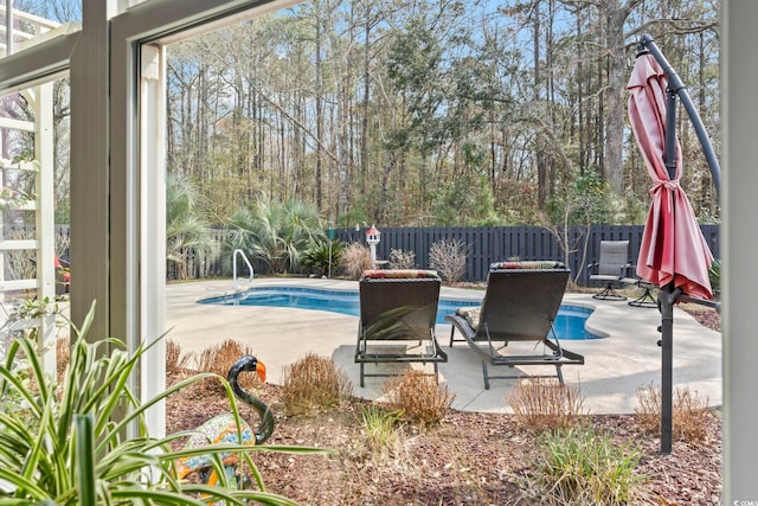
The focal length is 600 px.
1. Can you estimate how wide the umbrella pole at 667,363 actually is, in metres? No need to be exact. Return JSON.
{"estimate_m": 0.07}
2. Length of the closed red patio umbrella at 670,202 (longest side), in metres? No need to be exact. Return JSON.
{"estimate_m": 1.42}
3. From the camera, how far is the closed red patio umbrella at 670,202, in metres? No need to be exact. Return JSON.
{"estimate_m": 3.45}
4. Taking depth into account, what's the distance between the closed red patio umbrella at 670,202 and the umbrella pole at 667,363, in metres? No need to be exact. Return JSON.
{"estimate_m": 0.93}
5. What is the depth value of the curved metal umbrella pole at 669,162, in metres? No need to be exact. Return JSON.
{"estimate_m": 3.46}
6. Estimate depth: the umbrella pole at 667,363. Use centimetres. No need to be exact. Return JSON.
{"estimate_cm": 345}
